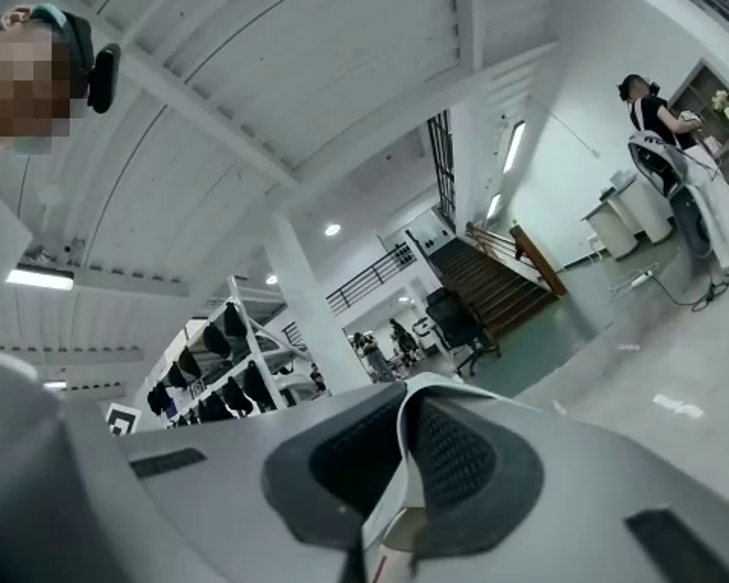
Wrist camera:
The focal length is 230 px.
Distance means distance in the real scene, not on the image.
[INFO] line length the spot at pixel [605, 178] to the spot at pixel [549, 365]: 275 centimeters.
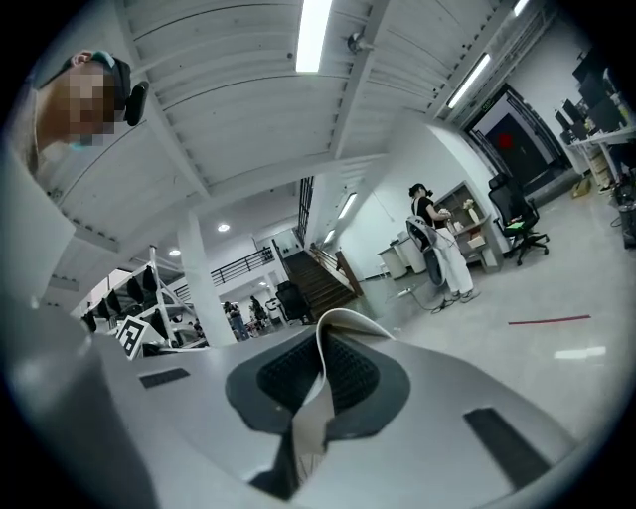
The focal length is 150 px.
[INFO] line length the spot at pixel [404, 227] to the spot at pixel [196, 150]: 387 centimeters.
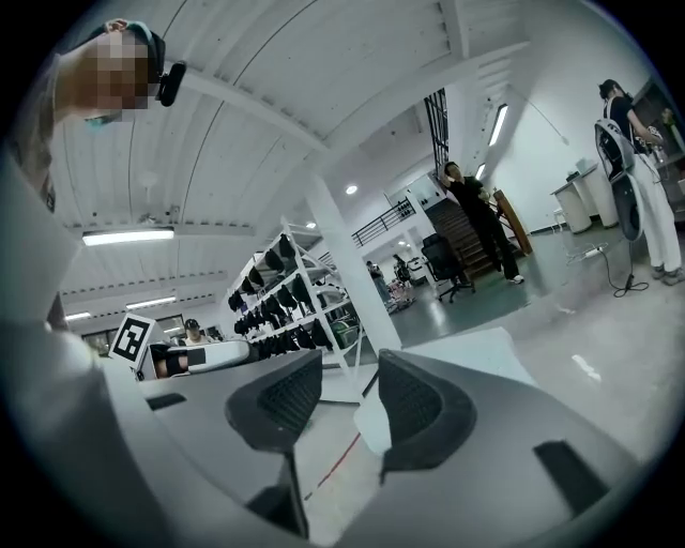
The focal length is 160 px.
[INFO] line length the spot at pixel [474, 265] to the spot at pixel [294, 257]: 344 centimeters.
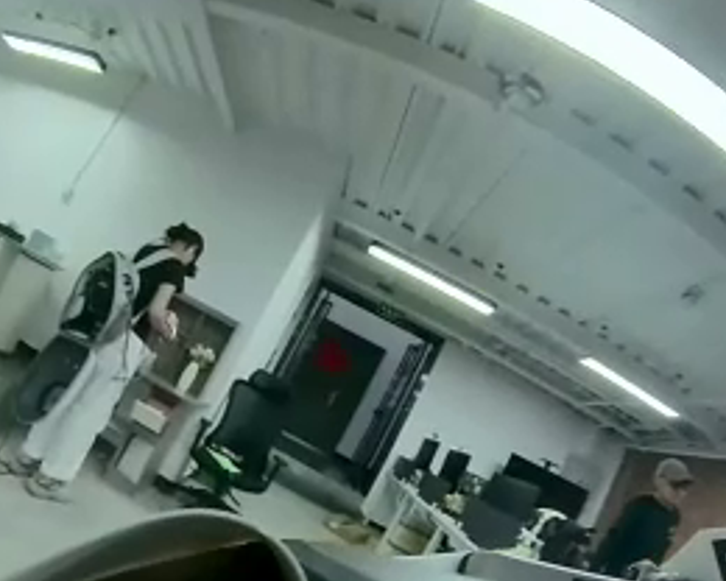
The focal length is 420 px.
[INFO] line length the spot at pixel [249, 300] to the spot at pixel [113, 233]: 125 centimeters.
